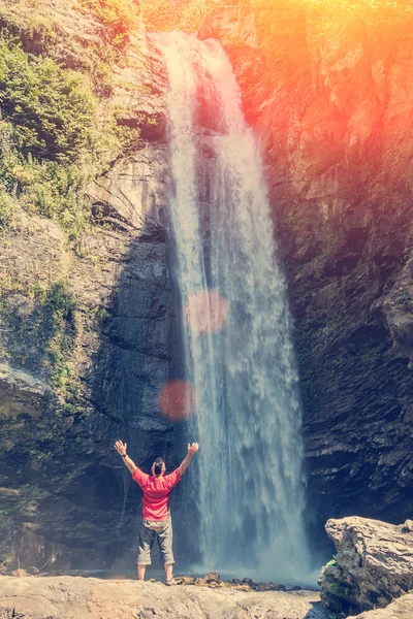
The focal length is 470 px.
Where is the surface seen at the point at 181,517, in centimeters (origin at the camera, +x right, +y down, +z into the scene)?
(-76, 623, 1403)

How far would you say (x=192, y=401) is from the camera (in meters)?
14.5

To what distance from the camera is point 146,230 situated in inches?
612

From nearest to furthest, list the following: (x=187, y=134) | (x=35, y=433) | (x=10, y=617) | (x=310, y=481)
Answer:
1. (x=10, y=617)
2. (x=35, y=433)
3. (x=310, y=481)
4. (x=187, y=134)

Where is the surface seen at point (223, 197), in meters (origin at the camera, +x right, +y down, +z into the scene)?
(0.64, -4.24, 17.73)

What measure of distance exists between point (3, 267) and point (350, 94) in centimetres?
1212

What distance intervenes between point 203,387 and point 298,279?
5.00m

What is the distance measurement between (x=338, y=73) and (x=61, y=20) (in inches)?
389

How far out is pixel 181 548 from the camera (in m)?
14.0

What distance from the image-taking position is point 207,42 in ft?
84.1

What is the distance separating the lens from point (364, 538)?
716 centimetres

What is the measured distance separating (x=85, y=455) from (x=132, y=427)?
4.99 ft

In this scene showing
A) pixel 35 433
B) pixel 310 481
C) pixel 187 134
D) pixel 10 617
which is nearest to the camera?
pixel 10 617

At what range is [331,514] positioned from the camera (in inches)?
581

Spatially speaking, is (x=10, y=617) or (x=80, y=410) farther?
(x=80, y=410)

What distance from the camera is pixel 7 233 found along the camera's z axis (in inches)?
513

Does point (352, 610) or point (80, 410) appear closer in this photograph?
point (352, 610)

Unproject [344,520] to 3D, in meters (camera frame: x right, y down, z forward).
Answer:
(2.32, 3.56, 7.90)

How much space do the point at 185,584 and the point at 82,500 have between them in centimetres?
574

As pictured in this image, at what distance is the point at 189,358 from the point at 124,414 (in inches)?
108

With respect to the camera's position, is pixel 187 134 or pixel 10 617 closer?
pixel 10 617

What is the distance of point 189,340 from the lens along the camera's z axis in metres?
15.1

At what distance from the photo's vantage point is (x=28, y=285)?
12719mm
